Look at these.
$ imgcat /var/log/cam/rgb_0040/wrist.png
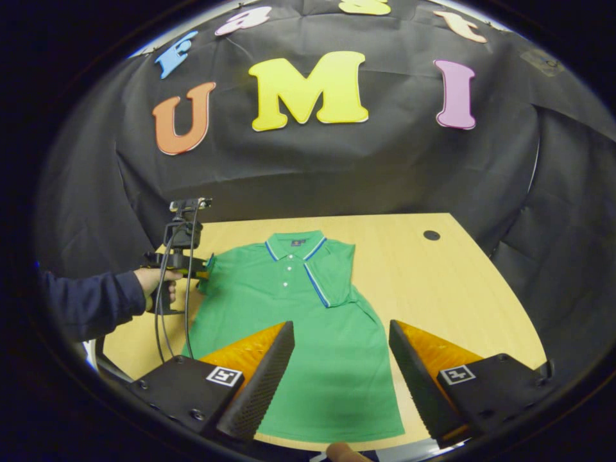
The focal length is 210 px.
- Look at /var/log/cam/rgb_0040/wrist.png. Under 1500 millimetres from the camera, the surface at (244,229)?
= Yes.
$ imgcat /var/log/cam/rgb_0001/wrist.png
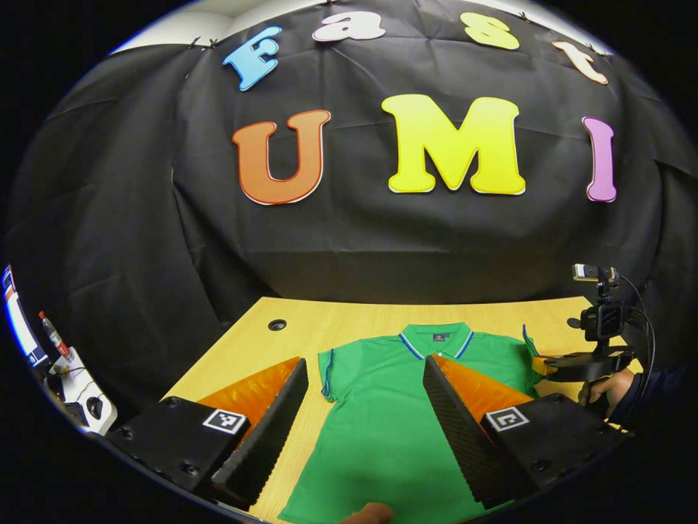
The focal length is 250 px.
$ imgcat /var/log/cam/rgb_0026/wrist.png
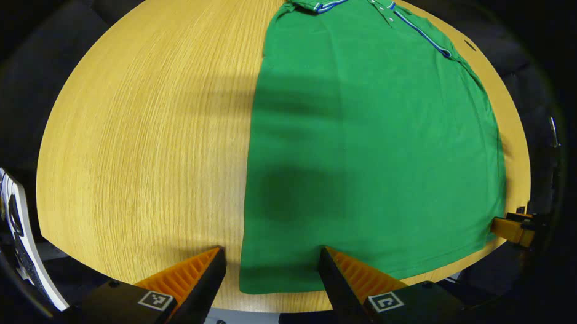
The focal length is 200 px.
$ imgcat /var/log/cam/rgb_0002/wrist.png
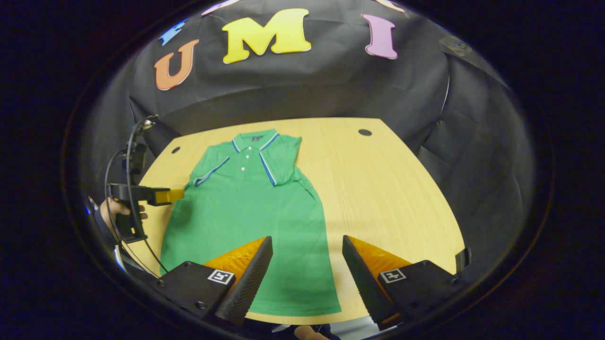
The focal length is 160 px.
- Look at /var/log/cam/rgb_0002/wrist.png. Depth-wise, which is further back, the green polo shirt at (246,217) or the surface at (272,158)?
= surface at (272,158)
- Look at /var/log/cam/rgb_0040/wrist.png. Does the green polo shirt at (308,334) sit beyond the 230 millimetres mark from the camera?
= Yes.
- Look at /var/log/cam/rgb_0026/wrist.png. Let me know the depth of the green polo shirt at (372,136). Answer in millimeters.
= 158
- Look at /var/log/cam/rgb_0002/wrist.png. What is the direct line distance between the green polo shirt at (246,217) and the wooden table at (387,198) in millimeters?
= 321
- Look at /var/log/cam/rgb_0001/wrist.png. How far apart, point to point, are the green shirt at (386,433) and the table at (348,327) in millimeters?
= 326
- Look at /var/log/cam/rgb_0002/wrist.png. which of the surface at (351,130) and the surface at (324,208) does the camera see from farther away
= surface at (351,130)
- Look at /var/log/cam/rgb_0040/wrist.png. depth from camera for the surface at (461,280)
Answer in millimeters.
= 377
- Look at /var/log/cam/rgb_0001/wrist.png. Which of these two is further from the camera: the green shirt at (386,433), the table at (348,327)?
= table
